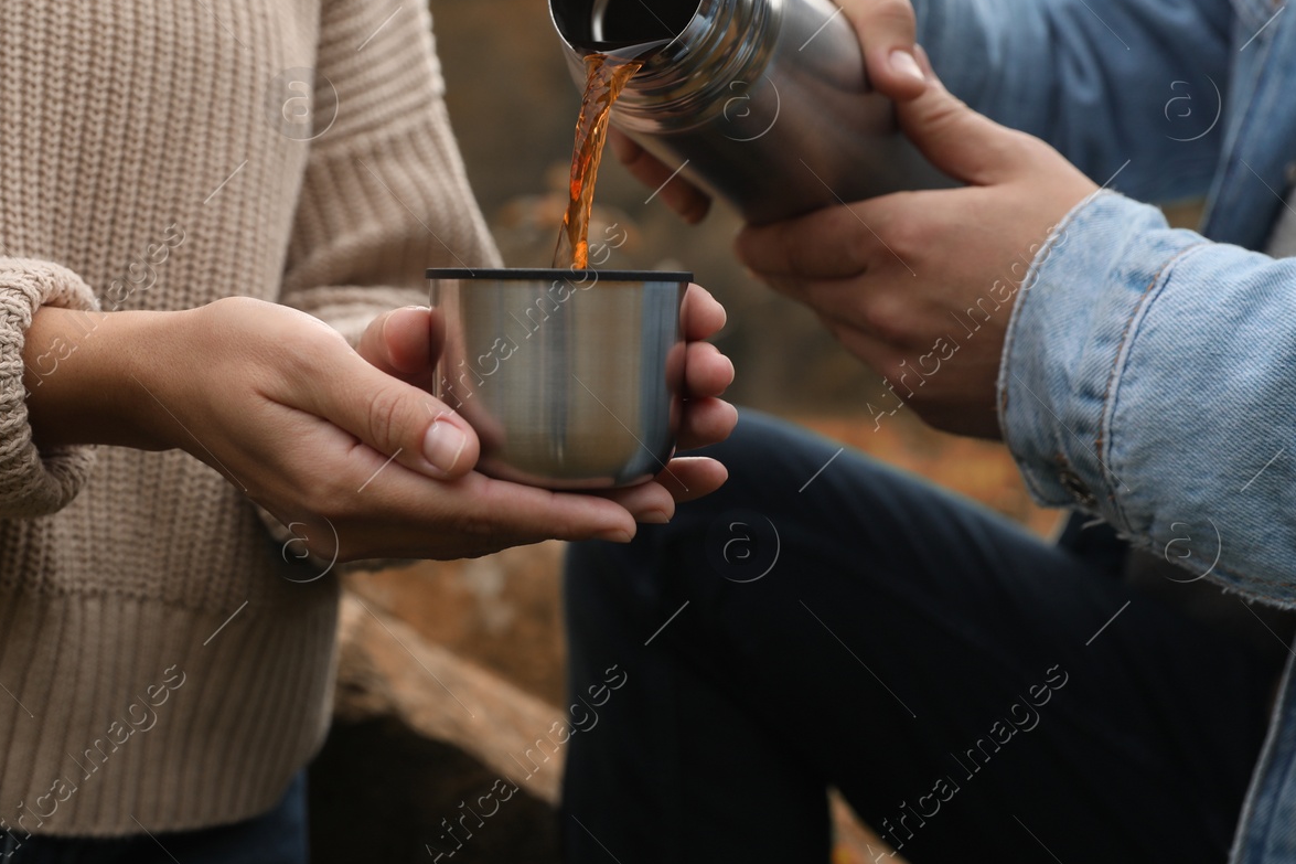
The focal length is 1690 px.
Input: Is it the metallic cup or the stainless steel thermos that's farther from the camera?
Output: The stainless steel thermos
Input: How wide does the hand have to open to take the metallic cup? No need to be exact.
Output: 76 mm
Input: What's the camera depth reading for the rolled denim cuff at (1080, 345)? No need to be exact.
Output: 578 mm
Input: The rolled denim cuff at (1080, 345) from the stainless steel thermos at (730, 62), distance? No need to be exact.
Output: 155 mm
